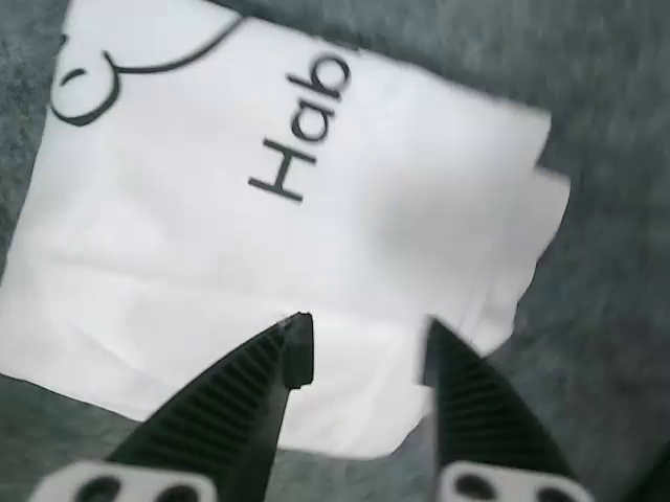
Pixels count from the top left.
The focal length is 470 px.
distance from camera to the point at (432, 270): 19 centimeters
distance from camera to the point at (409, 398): 20 centimeters
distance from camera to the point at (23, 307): 20 centimeters
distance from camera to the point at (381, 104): 18 centimeters
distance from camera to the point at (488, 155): 18 centimeters
